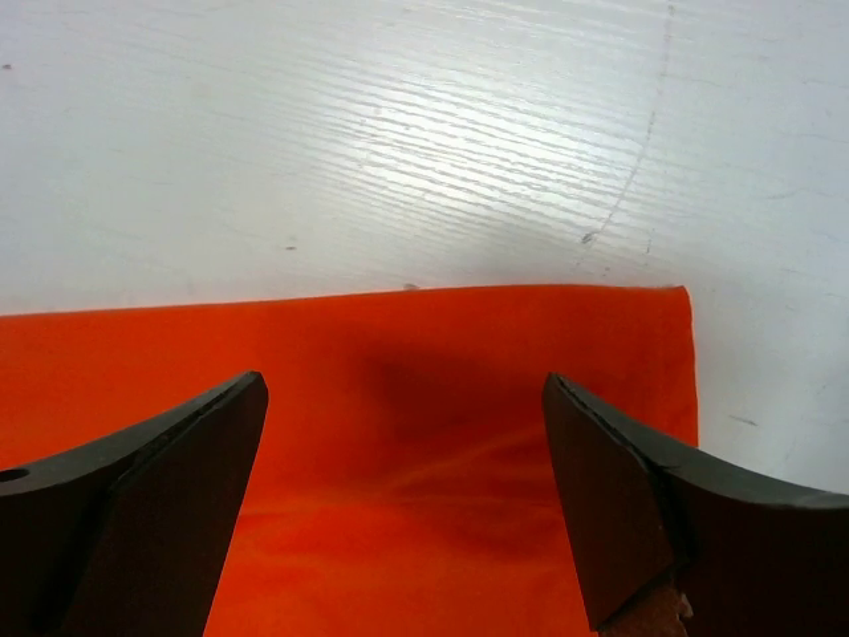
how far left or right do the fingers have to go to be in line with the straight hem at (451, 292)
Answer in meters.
Right: 0.017 m
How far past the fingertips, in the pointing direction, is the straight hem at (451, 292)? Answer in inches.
2.5 in
